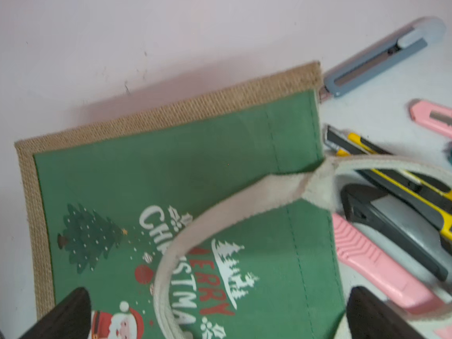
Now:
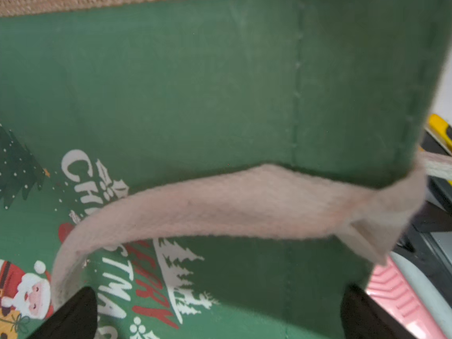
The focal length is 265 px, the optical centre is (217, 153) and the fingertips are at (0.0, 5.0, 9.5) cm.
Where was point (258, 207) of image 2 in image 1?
[267, 195]
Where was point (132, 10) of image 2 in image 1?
[191, 124]
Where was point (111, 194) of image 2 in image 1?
[180, 226]
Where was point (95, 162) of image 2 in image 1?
[167, 208]
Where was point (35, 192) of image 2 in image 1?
[114, 250]
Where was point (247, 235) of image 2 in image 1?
[266, 209]
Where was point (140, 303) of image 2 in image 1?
[204, 306]
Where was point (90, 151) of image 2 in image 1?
[161, 203]
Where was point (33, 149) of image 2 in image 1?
[114, 218]
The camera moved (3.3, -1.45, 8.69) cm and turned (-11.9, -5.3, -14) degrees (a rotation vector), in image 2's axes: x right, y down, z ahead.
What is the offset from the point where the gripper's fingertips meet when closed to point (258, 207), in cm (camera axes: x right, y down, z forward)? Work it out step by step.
Same point in image 1: (267, 195)
Lens distortion: small
With the camera's turn undone = (267, 195) rotated by (11.9, 5.3, 14) degrees = (287, 154)
Disparity in y = 154 − 207 = -53 px
Pixels from centre = 154 − 153 = 1 px
Depth = (focal length × move down − pixels from centre × move ahead) / disparity = (265 × (-1.45) − 1 × 8.69) / (-53) = (-384.25 − 8.69) / (-53) = -392.94 / (-53) = 7.4 cm
Right of the camera = (x − centre x) × depth / focal length = (258 − 217) × 7.4 / 265 = 1.1 cm
Down from the camera = (y − centre y) × depth / focal length = (207 − 153) × 7.4 / 265 = 1.5 cm
From the fingertips = (right, down, depth) − fingertips = (1.1, 1.5, 7.4) − (0.0, 5.0, 9.5) = (1.1, -3.5, -2.1) cm
Between the fingers? no
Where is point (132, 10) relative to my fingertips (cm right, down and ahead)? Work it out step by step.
Same point in image 1: (191, 124)
Lens distortion: small
With the camera's turn undone = (191, 124) rotated by (11.9, 5.3, 14) degrees = (230, 64)
Disparity in x = 230 − 132 = 98 px
Pixels from centre = 230 − 217 = 13 px
Depth = (focal length × move right − pixels from centre × move ahead) / disparity = (265 × 3.3 − 13 × 8.69) / 98 = (874.5 − 112.97) / 98 = 761.53 / 98 = 7.8 cm
Right of the camera ≈ -2.5 cm
Down from the camera ≈ -3.9 cm
From the fingertips = (right, down, depth) − fingertips = (-2.5, -3.9, 7.8) − (0.0, 5.0, 9.5) = (-2.5, -8.9, -1.7) cm
Between the fingers? no
